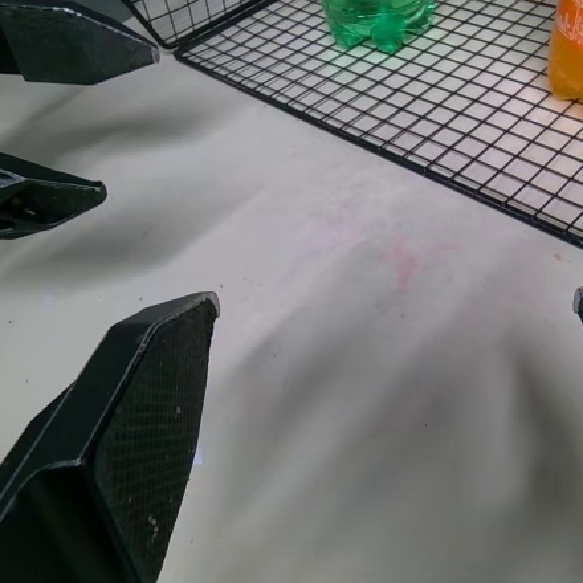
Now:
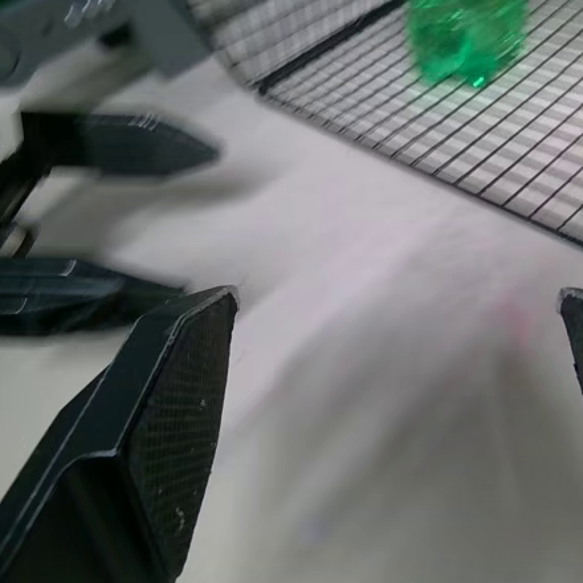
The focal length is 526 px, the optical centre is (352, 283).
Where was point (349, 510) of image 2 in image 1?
[230, 429]
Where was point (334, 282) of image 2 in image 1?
[236, 227]
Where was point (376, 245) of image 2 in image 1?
[280, 193]
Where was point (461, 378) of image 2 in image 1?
[347, 310]
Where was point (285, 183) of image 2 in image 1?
[197, 136]
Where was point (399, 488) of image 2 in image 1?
[279, 407]
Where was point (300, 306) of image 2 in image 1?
[201, 249]
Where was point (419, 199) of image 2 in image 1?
[325, 152]
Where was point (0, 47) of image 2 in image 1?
out of view
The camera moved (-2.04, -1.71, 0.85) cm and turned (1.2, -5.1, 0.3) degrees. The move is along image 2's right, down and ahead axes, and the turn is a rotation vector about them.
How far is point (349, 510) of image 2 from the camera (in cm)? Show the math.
Same point in image 1: (230, 429)
Lens distortion: small
Without the rotation = (230, 429) rotated by (-1.2, 5.1, -0.3) degrees = (279, 439)
Shift in y = 439 - 510 = -71 px
Pixels from centre = 439 - 283 = 156 px
Depth = (focal length * move down - pixels from centre * move ahead) / shift = (526 * (-1.71) - 156 * 0.85) / (-71) = (-899.46 - 132.6) / (-71) = -1032.06 / (-71) = 14.5 cm
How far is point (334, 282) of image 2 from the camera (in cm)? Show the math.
Same point in image 1: (236, 227)
Lens distortion: small
Without the rotation = (236, 227) rotated by (-1.2, 5.1, -0.3) degrees = (284, 239)
Shift in x = 284 - 334 = -50 px
Pixels from centre = 284 - 352 = -68 px
Depth = (focal length * move right - pixels from centre * move ahead) / shift = (526 * (-2.04) - (-68) * 0.85) / (-50) = (-1073.04 - (-57.8)) / (-50) = -1015.24 / (-50) = 20.3 cm
